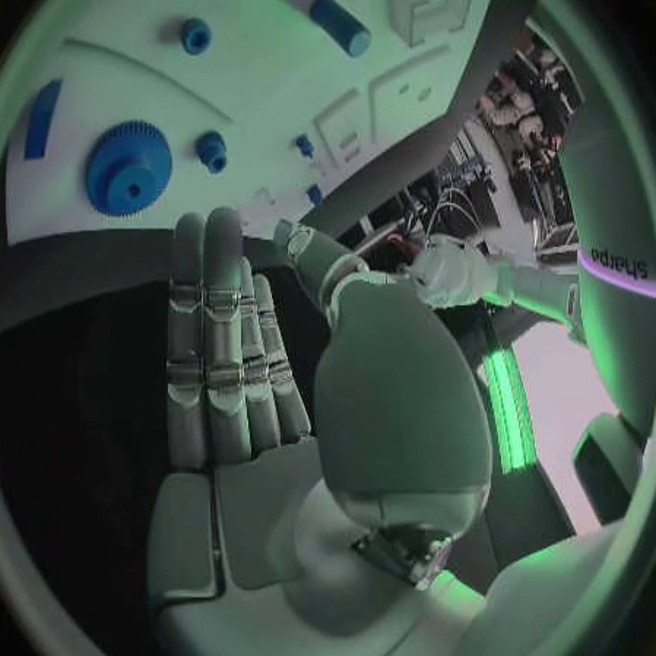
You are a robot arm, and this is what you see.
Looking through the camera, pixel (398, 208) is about 144 centimetres away.
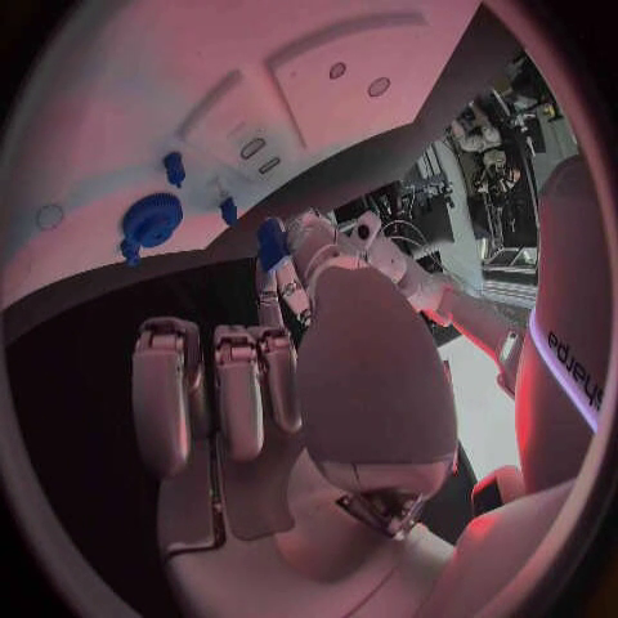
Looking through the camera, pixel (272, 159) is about 15 centimetres away.
